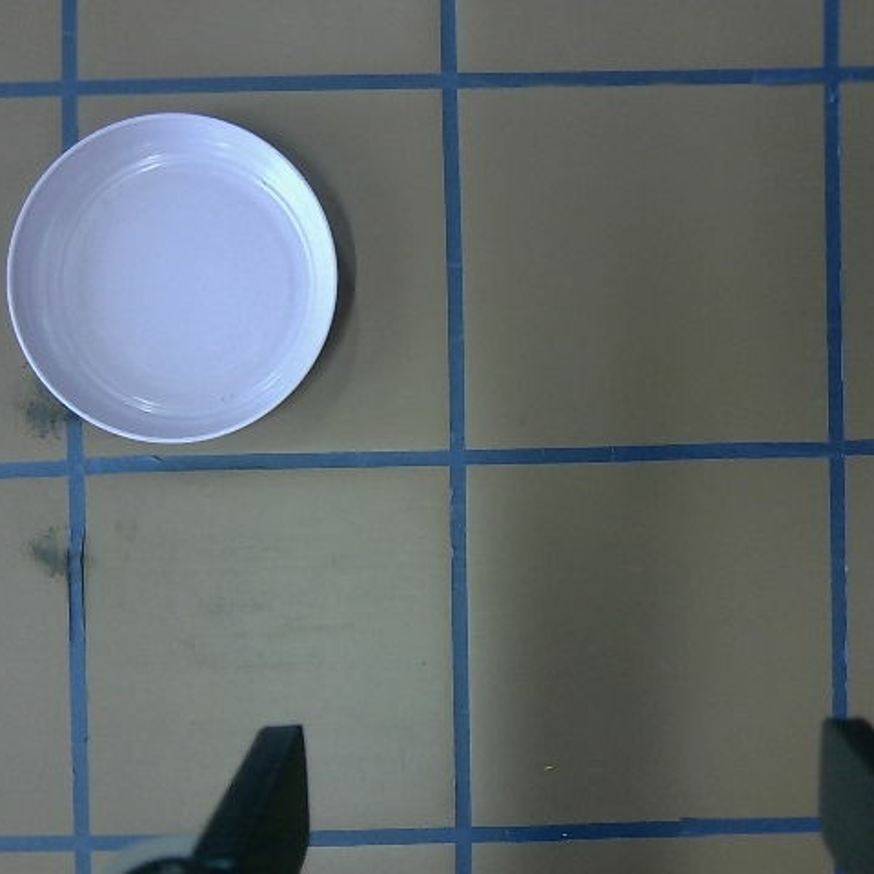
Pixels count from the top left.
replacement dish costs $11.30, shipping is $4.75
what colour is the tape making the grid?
blue
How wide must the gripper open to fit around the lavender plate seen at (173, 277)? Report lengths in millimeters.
~198 millimetres
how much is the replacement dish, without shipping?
The replacement dish costs $11.30.
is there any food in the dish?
No, the dish is empty.
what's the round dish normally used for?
It's normally used for holding or serving food.
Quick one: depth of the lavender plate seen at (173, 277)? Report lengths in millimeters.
~527 millimetres
